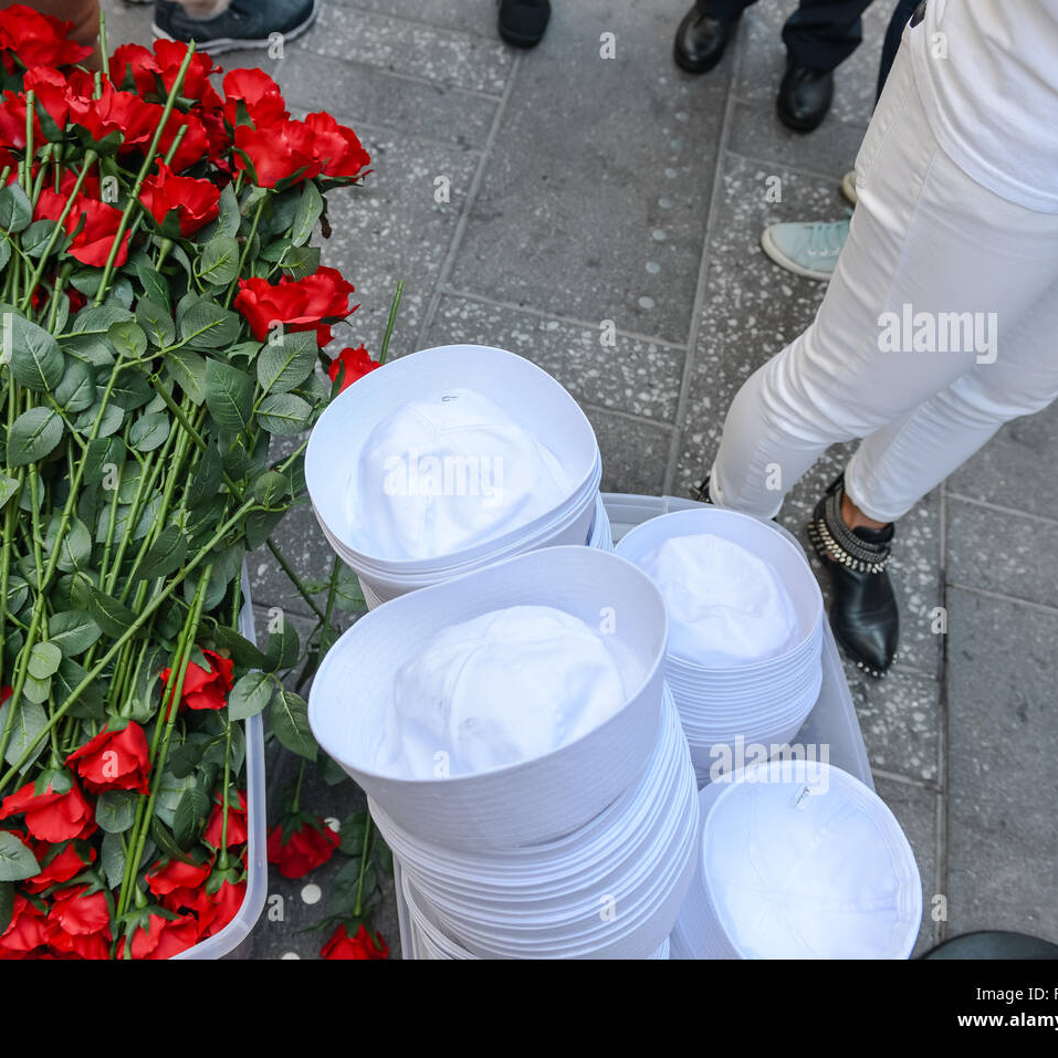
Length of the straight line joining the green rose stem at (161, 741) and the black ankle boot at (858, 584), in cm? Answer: roughly 95 cm
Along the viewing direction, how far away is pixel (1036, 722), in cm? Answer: roughly 148 cm
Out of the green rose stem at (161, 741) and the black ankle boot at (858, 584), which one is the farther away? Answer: the black ankle boot
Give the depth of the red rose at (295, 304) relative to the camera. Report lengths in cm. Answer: roughly 96 cm
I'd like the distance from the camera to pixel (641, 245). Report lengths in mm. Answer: roughly 1852 mm
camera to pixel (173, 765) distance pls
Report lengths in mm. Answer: roughly 898 mm
